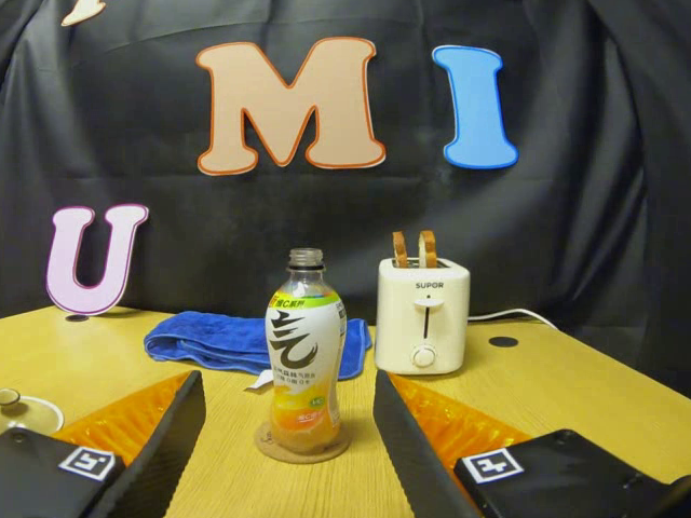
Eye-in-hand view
Prompt: Could you estimate how far the spot at pixel (419, 158) is from the camera in centimeters?
Response: 67.5

Prompt: Now find how far the spot at pixel (419, 158) is from the spot at pixel (130, 165). Give it in centimeters.
Response: 65.4

Prompt: What's the depth of the spot at pixel (130, 435) in this frame in centimeters?
Response: 8.3

Prompt: What depth would a depth sensor at the camera report for the spot at pixel (130, 165) in centimeters?
Response: 67.0

